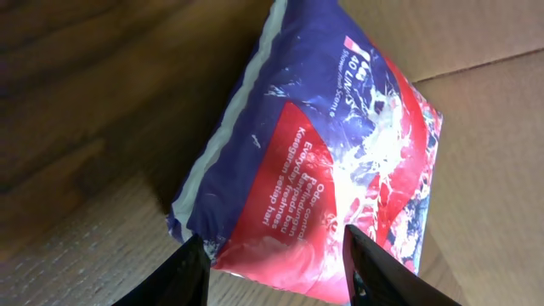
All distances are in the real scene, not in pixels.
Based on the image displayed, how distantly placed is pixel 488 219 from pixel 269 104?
209 mm

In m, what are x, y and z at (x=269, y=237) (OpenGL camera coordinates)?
(0.000, -0.031, -0.099)

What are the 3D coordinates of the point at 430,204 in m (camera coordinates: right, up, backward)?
(0.140, -0.046, -0.238)

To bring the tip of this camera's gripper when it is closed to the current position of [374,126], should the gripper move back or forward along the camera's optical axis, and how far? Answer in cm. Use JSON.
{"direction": "forward", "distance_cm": 3.1}

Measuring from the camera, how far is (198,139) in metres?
0.14

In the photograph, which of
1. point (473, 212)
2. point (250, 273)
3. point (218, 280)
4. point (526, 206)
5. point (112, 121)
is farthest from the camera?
point (473, 212)

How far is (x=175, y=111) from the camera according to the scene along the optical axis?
13.8 cm

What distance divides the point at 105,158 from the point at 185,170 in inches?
1.41

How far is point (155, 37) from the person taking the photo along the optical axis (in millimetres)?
135

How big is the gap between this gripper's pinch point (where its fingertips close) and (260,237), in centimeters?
0.6

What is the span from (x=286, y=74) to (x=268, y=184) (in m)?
0.04

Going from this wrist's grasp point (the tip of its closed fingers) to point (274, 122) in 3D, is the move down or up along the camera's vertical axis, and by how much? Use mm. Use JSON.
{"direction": "up", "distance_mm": 46}

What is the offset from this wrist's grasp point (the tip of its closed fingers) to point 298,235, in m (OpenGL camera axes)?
(0.011, 0.003, -0.008)

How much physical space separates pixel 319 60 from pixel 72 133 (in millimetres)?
107

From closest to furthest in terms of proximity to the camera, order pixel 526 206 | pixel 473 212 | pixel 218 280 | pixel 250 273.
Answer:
1. pixel 250 273
2. pixel 218 280
3. pixel 526 206
4. pixel 473 212

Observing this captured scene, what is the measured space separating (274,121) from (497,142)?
153 mm

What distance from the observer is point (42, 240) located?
10.7 cm

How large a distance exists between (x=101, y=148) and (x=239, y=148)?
0.07m

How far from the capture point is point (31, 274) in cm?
10.4

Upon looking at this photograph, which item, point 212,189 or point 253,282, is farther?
point 253,282

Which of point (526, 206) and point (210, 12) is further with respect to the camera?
point (526, 206)

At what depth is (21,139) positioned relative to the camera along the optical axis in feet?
0.35

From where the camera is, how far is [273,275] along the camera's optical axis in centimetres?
9.9

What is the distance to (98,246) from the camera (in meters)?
0.12

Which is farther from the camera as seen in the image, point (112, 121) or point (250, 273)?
point (112, 121)

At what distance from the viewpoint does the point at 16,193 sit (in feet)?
0.34

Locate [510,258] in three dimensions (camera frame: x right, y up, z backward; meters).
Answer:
(0.193, -0.086, -0.219)
